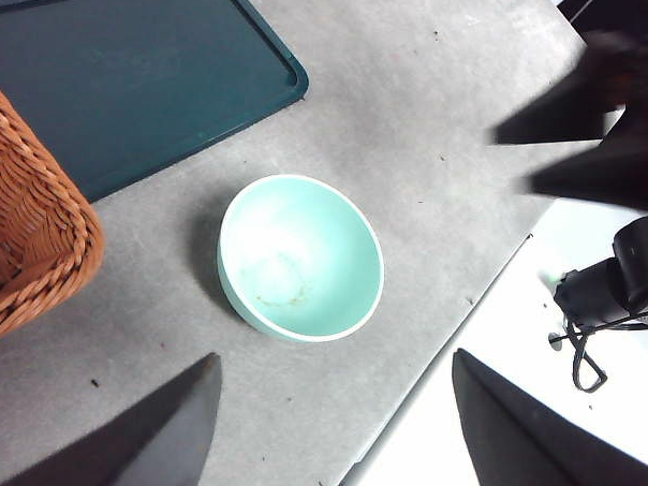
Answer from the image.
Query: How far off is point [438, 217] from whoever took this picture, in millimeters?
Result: It's about 481 mm away.
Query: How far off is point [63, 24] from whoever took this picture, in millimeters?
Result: It's about 373 mm away.
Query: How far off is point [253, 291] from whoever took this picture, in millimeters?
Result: It's about 358 mm away.
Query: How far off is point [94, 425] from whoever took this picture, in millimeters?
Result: It's about 279 mm away.
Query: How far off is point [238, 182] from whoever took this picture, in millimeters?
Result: It's about 391 mm away.
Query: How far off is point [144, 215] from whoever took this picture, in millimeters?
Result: It's about 343 mm away.
